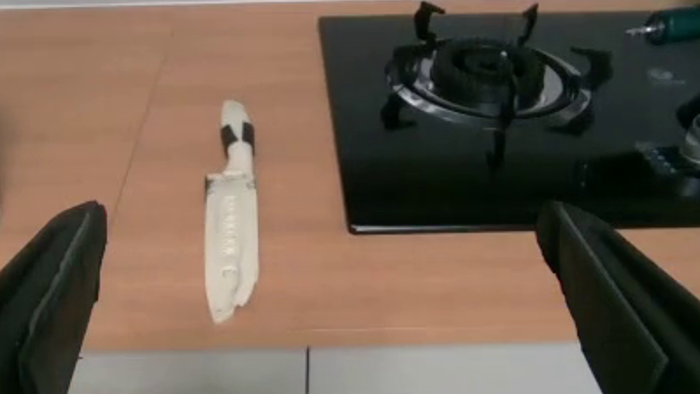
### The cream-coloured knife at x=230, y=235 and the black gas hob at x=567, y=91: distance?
About 40.8 cm

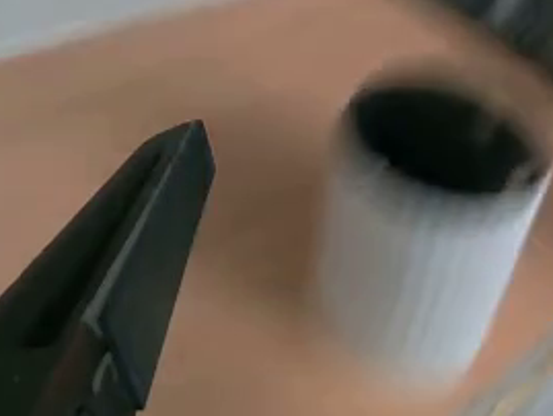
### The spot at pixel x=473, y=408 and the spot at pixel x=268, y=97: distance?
About 41.5 cm

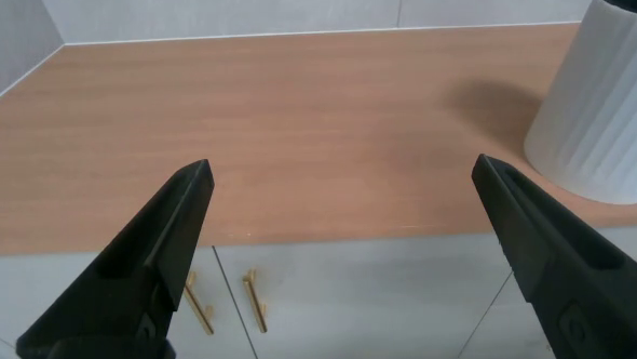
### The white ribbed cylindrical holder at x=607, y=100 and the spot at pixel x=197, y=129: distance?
About 52.5 cm

